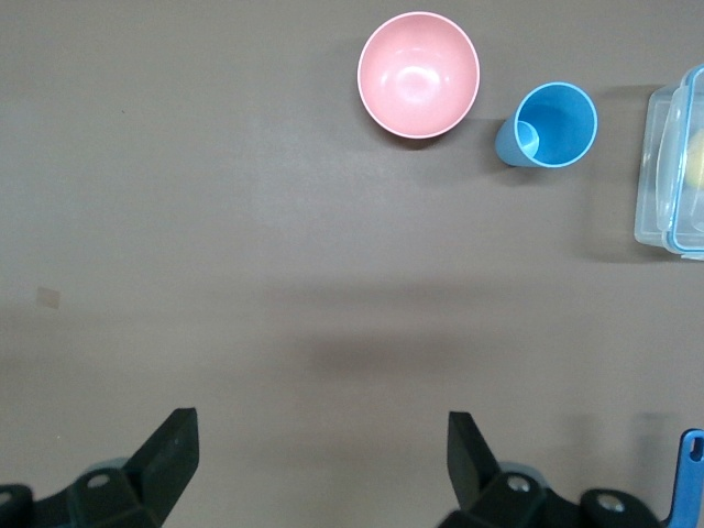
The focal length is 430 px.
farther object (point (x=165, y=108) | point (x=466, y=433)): Point (x=165, y=108).
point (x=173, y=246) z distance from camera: 54.2 cm.
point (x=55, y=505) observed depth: 10.3 cm.
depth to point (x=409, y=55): 49.5 cm.
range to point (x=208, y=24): 51.2 cm.
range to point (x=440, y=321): 54.9 cm.
